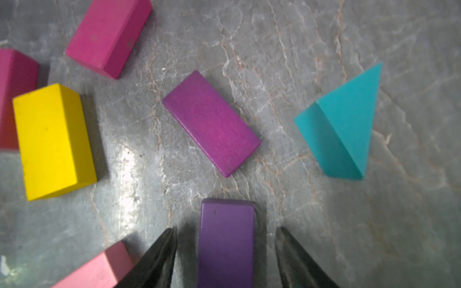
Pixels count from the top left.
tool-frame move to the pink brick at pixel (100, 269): Left by 6.7 cm, then down by 0.5 cm, then back by 1.5 cm.
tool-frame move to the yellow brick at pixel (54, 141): Left by 10.1 cm, then up by 4.6 cm, then forward by 2.1 cm.
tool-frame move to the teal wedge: Right by 5.7 cm, then up by 6.0 cm, then forward by 1.2 cm.
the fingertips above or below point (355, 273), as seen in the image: Above.
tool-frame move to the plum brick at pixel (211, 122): Left by 0.9 cm, then up by 5.6 cm, then forward by 2.8 cm.
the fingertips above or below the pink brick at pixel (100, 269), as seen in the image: Above.
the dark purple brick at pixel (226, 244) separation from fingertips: 0.9 cm.
